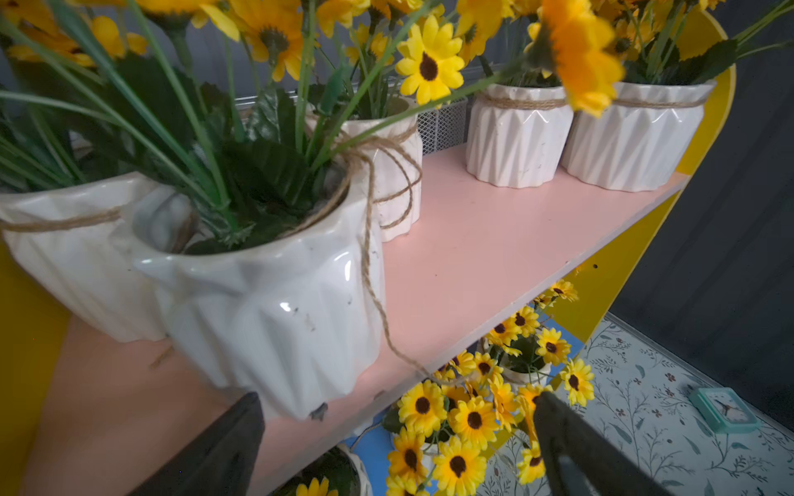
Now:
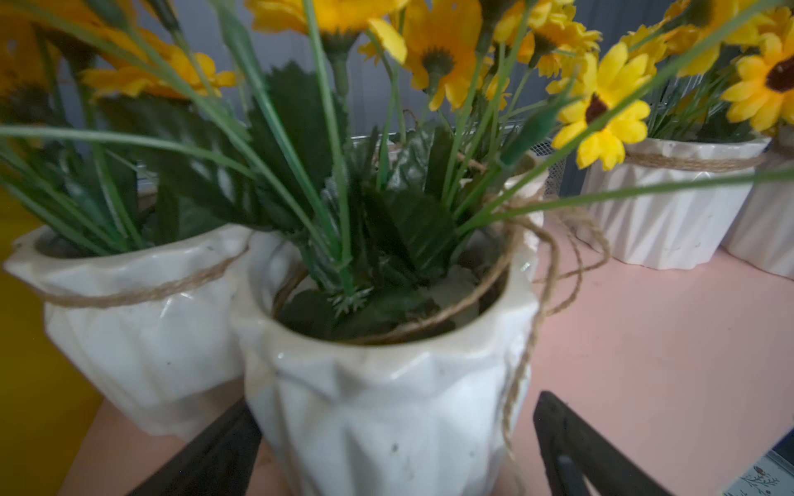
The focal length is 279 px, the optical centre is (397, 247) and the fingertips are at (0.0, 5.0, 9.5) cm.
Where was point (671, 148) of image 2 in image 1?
[514, 92]
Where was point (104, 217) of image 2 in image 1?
[50, 161]
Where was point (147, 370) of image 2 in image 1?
[112, 278]
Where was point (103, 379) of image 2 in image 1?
[75, 292]
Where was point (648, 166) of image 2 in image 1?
[502, 108]
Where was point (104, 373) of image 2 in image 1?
[76, 284]
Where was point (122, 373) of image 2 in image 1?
[92, 282]
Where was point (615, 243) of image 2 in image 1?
[489, 172]
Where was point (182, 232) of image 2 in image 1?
[121, 169]
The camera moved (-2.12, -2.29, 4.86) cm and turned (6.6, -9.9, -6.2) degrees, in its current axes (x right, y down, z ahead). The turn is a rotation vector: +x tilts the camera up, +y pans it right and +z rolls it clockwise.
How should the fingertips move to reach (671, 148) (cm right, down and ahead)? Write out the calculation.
In image 1: (514, 92)
Lens distortion: small
With the camera's turn undone = (514, 92) rotated by (-6.6, 9.9, 6.2) degrees = (583, 136)
Disparity in x = 583 - 671 = -88 px
Pixels from centre = 583 - 397 = 186 px
Depth = (focal length * move right - pixels from centre * move ahead) / disparity = (279 * (-2.12) - 186 * 4.86) / (-88) = (-591.48 - 903.96) / (-88) = -1495.44 / (-88) = 17.0 cm
Right of the camera: about 16.8 cm
Down from the camera: about -5.7 cm
From the fingertips = (right, down, depth) - fingertips = (16.8, -5.7, 17.0) - (0.0, 5.0, 9.5) = (16.8, -10.7, 7.5) cm
Between the fingers? no
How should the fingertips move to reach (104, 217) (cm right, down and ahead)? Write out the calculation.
In image 1: (50, 161)
Lens distortion: small
With the camera's turn undone = (50, 161) rotated by (-6.6, 9.9, 6.2) degrees = (167, 179)
Disparity in x = 167 - 104 = 63 px
Pixels from centre = 167 - 397 = -230 px
Depth = (focal length * move right - pixels from centre * move ahead) / disparity = (279 * (-2.12) - (-230) * 4.86) / 63 = (-591.48 - (-1117.8)) / 63 = 526.32 / 63 = 8.4 cm
Right of the camera = (x - centre x) * depth / focal length = (104 - 397) * 8.4 / 279 = -8.8 cm
Down from the camera = (y - centre y) * depth / focal length = (217 - 247) * 8.4 / 279 = -0.9 cm
From the fingertips = (right, down, depth) - fingertips = (-8.8, -0.9, 8.4) - (0.0, 5.0, 9.5) = (-8.8, -5.9, -1.1) cm
Between the fingers? no
